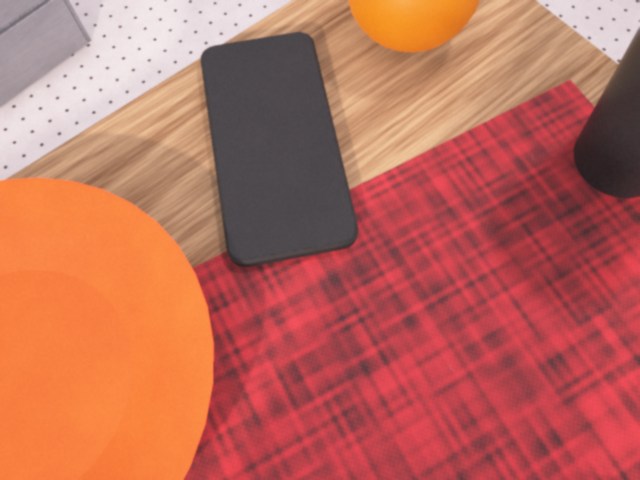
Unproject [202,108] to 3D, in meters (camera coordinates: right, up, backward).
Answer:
(-0.070, 0.078, -0.325)

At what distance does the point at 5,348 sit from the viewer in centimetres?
26.8

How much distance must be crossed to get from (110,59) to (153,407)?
1.273m

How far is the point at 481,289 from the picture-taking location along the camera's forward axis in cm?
28.0

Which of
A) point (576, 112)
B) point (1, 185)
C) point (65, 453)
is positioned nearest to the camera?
point (65, 453)

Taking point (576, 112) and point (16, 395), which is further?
point (576, 112)

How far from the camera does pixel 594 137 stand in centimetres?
27.8

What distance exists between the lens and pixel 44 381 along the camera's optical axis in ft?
0.859

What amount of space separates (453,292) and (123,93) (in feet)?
3.948

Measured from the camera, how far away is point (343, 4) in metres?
0.354

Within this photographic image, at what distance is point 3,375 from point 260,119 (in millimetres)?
184

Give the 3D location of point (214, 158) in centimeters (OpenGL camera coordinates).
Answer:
(-5.8, 4.5, -30.3)

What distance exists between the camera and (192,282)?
0.259m

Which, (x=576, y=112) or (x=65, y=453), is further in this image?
(x=576, y=112)

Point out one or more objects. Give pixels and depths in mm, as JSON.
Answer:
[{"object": "phone", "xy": [275, 151], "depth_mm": 303}]

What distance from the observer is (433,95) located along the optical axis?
1.070 ft

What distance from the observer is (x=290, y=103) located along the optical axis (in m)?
0.315

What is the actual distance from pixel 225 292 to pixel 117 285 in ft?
0.177
